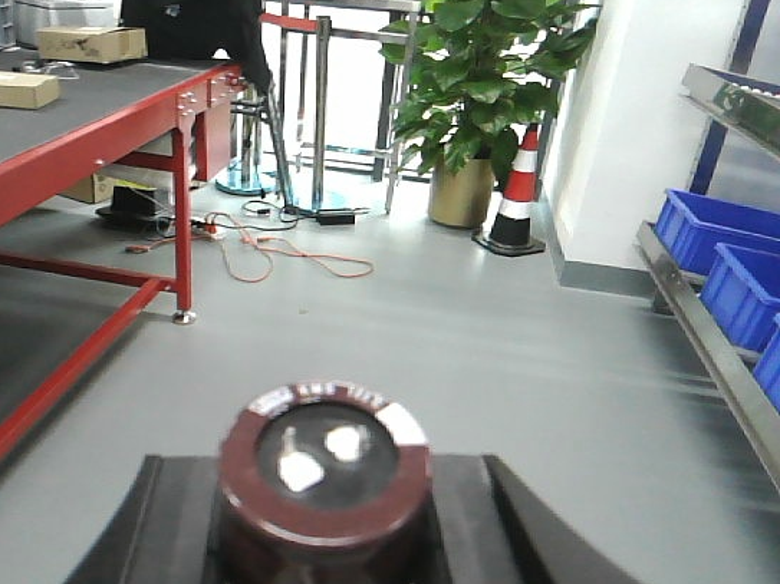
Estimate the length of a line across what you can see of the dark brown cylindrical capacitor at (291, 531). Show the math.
True size ≈ 2.6 cm
Endpoints: (221, 531), (420, 531)
Apparent size = 420 - 221 = 199 px
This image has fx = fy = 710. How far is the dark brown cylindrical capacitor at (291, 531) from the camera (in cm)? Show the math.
Depth = focal length × true size / apparent size = 710 × 2.6 / 199 = 9.3 cm
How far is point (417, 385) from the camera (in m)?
2.087
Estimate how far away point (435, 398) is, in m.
2.034
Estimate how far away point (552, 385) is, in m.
2.126
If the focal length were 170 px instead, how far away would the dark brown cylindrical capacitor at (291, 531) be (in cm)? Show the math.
Depth = focal length × true size / apparent size = 170 × 2.6 / 199 = 2.2 cm
